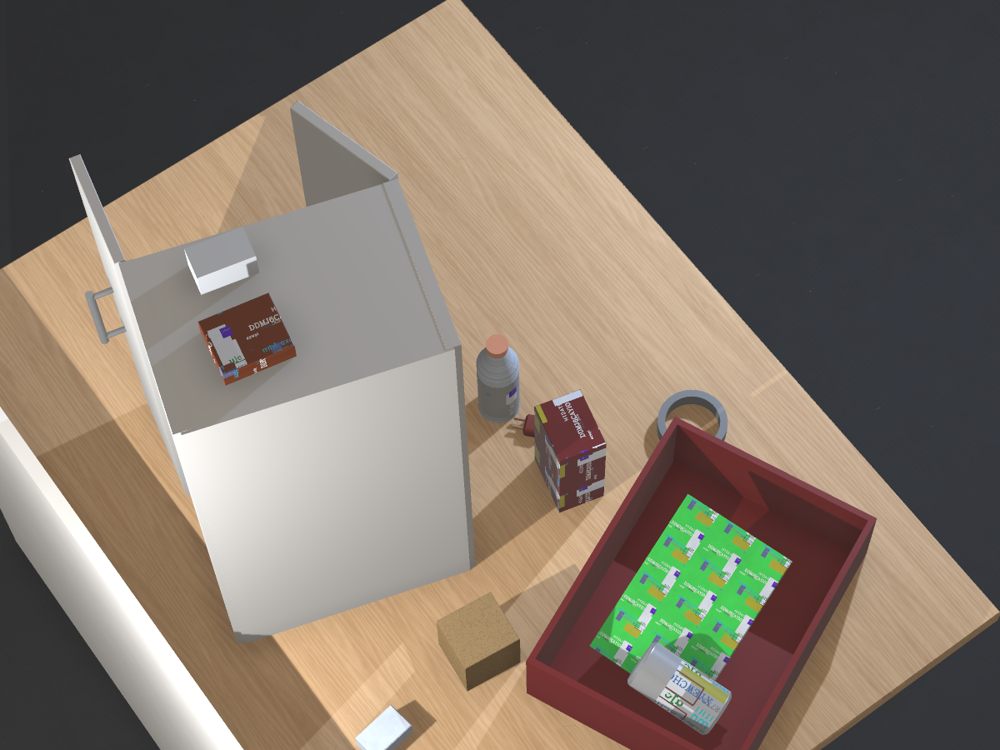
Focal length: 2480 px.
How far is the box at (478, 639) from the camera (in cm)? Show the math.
Real size ≈ 10.4 cm
Endpoints: (461, 608), (497, 674)
Size in pixels = √((497 − 461)² + (674 − 608)²) = 75 px
Distance from the camera = focal length × real size / size in pixels = 2480 × 10.4 / 75 = 343.9 cm
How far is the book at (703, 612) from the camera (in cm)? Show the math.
Real size ≈ 16.2 cm
Endpoints: (638, 570), (742, 637)
Size in pixels = √((742 − 638)² + (637 − 570)²) = 124 px
Distance from the camera = focal length × real size / size in pixels = 2480 × 16.2 / 124 = 324.0 cm
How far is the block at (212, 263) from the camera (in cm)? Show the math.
Real size ≈ 7.2 cm
Endpoints: (191, 272), (251, 249)
Size in pixels = √((251 − 191)² + (272 − 249)²) = 64 px
Distance from the camera = focal length × real size / size in pixels = 2480 × 7.2 / 64 = 279.0 cm
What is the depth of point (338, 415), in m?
2.824
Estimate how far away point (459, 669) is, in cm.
324.6
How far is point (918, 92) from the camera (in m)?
4.659
